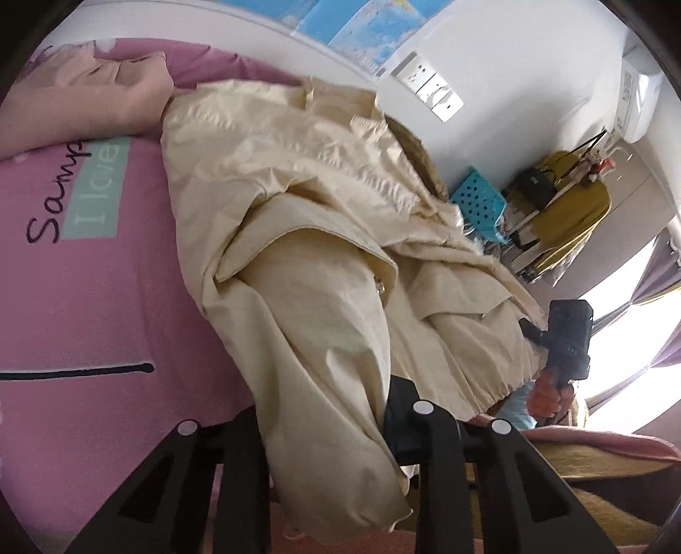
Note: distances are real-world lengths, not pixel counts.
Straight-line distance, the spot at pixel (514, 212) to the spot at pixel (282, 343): 1304 mm.
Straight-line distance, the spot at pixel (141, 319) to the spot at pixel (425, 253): 281 mm.
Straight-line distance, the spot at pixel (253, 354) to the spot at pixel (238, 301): 21 mm.
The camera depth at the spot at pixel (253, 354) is 83 mm.
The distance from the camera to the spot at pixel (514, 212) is 1004 mm.
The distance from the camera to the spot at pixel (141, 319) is 112 mm.
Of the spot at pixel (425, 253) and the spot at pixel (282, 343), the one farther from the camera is the spot at pixel (425, 253).
